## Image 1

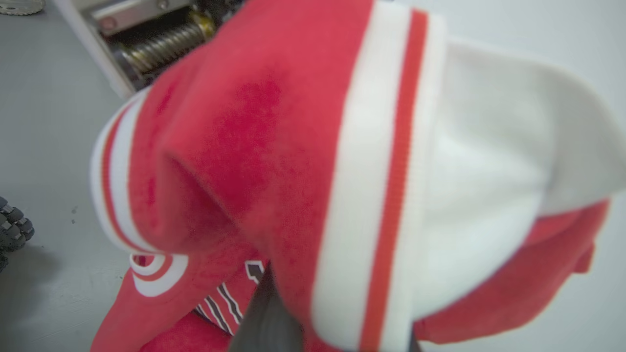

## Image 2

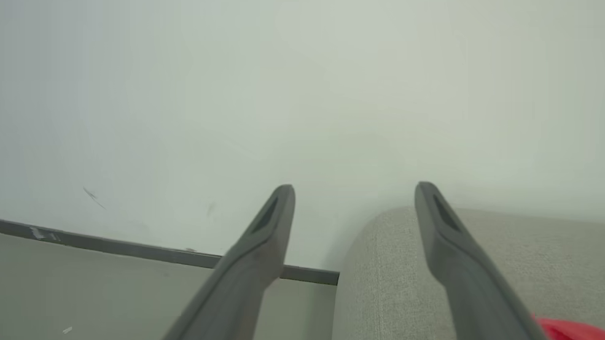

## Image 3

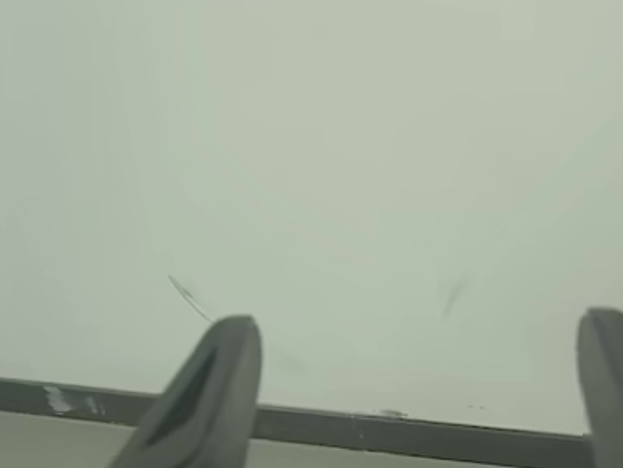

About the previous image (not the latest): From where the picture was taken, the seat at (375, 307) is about 29 cm away.
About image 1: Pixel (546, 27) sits 34 cm from the camera.
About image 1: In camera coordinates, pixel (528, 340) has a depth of 36 cm.
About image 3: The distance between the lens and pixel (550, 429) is 66 cm.
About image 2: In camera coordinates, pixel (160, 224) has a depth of 65 cm.
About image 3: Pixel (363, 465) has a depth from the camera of 73 cm.
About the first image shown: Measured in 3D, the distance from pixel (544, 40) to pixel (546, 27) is 2 cm.
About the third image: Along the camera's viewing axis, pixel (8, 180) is 73 cm out.
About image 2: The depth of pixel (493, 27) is 33 cm.
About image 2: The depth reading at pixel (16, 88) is 54 cm.
